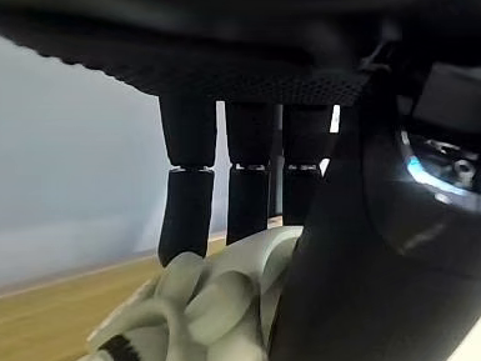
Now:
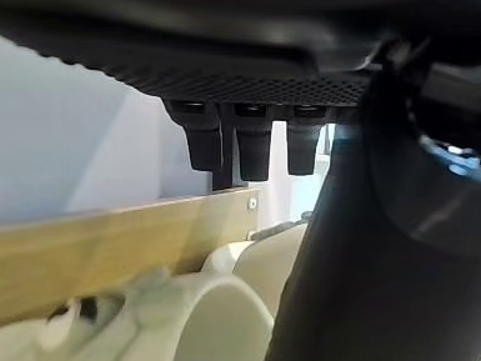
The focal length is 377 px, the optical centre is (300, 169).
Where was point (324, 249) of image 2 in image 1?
on the gripper
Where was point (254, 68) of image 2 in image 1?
on the gripper
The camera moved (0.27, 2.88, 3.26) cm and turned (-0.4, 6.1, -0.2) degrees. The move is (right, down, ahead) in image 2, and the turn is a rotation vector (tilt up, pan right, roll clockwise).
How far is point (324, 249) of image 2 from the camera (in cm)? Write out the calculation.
In image 1: it moves with the camera, so can't triangulate
Estimated depth ≈ 6.4 cm
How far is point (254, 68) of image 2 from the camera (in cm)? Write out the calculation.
In image 1: it moves with the camera, so can't triangulate
Estimated depth ≈ 6.4 cm
